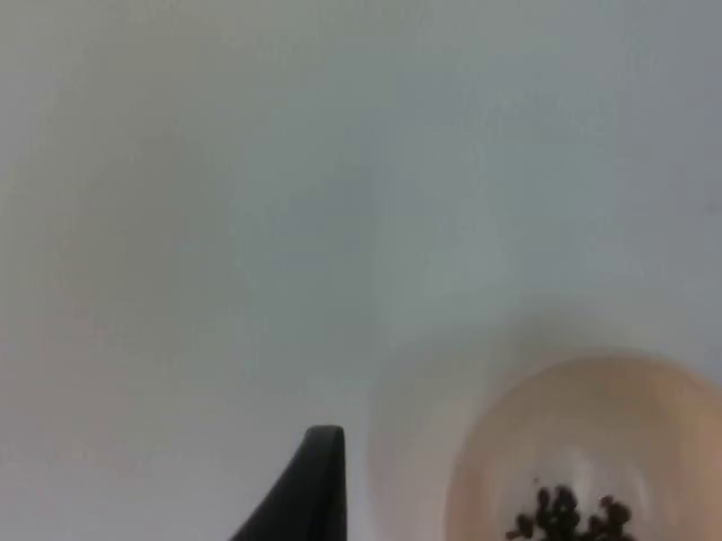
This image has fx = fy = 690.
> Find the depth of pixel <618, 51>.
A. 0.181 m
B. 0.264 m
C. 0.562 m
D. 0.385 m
D. 0.385 m
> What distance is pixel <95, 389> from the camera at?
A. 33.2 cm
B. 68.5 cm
A. 33.2 cm
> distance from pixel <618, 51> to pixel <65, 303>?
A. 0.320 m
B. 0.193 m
A. 0.320 m
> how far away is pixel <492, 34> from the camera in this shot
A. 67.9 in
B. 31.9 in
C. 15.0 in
C. 15.0 in
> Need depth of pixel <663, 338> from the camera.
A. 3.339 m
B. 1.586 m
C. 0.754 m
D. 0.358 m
D. 0.358 m
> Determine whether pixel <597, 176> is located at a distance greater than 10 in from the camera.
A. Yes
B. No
A. Yes
